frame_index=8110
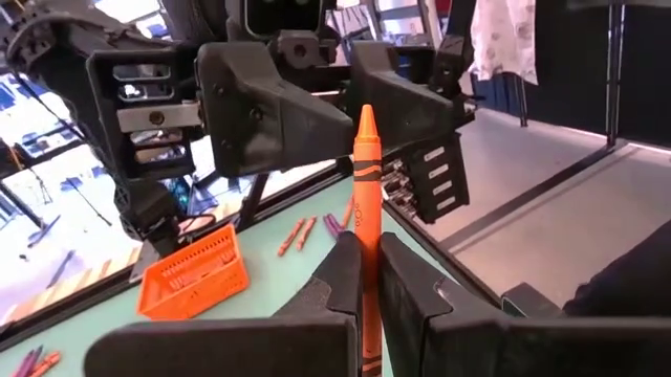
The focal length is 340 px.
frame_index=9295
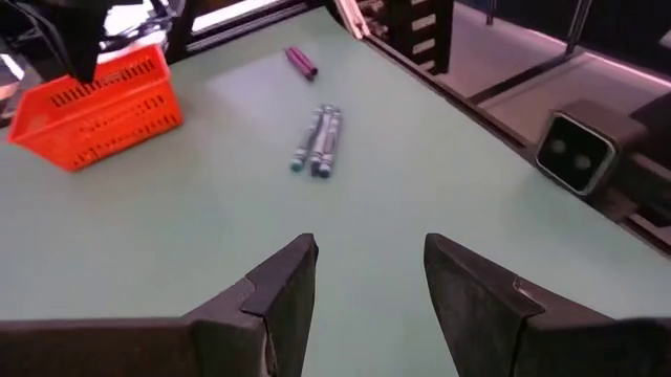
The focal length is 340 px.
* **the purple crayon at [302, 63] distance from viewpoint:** 41 cm
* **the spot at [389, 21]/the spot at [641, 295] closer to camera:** the spot at [641, 295]
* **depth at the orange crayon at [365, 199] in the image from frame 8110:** 10 cm
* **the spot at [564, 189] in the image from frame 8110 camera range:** 162 cm
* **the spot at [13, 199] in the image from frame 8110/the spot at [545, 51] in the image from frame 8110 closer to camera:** the spot at [545, 51] in the image from frame 8110
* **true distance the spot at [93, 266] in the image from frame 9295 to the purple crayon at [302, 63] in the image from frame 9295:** 30 cm
